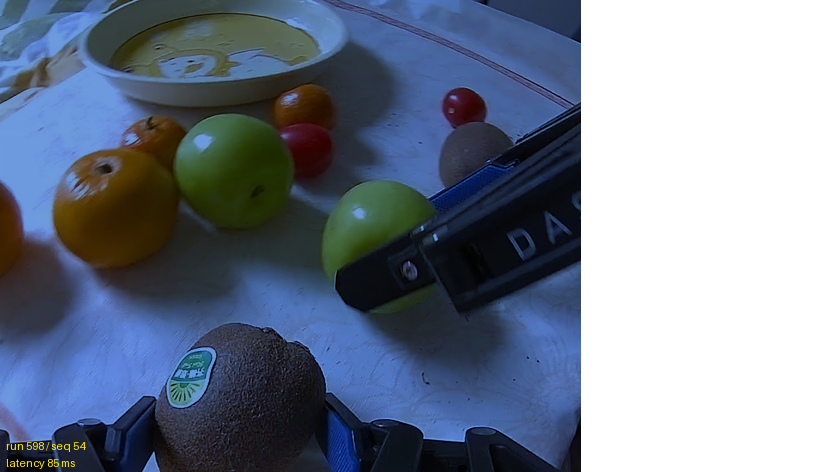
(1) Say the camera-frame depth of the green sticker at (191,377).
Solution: Approx. 4.6 inches
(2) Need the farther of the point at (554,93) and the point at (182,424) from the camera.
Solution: The point at (554,93)
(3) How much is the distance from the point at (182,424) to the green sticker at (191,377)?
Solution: Approx. 0.5 inches
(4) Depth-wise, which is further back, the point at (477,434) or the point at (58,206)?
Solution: The point at (58,206)
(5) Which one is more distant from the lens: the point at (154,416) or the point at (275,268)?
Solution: The point at (275,268)
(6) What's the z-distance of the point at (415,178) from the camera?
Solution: Approx. 9.9 inches
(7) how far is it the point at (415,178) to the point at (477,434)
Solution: Approx. 7.1 inches
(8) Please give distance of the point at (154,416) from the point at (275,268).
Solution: Approx. 3.8 inches
